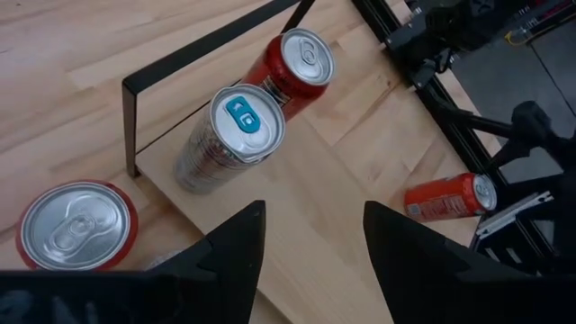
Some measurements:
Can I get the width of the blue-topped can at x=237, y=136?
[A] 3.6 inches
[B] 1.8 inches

[B]

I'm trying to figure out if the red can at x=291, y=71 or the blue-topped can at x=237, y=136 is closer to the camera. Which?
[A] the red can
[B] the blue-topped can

[B]

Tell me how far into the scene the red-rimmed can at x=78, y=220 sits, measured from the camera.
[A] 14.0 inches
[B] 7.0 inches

[B]

